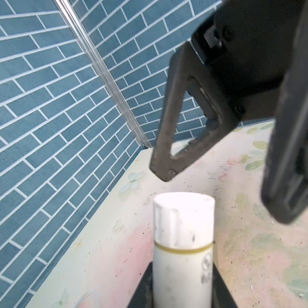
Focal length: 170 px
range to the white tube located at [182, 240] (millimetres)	61
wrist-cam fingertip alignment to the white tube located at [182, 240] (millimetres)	right: 2; up: 39
